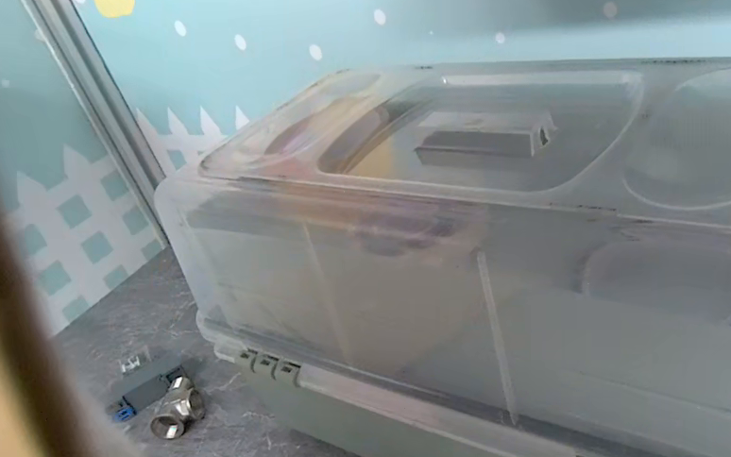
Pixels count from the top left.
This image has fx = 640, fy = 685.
[INFO] which farther the surface at (x=106, y=186) or the surface at (x=243, y=143): the surface at (x=106, y=186)
[INFO] the surface at (x=562, y=178) distance from the surface at (x=719, y=8): 0.204 m
[INFO] distance between the surface at (x=106, y=186) and the surface at (x=583, y=383): 0.753 m
[INFO] closer: the surface at (x=151, y=397) or the surface at (x=562, y=178): the surface at (x=562, y=178)
